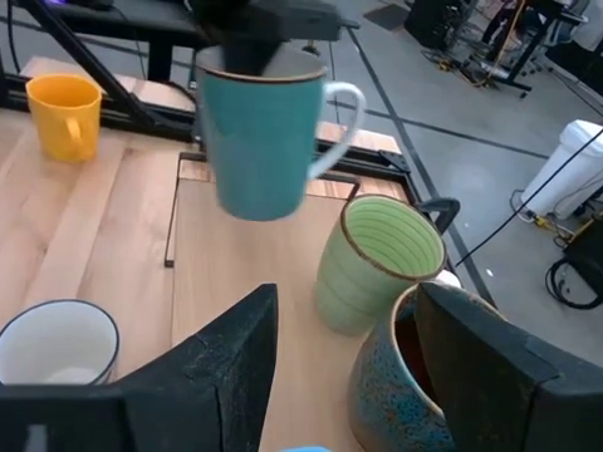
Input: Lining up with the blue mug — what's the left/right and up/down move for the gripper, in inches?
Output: left by 1.9 inches, then up by 1.3 inches
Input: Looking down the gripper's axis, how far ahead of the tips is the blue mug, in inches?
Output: roughly 7.2 inches
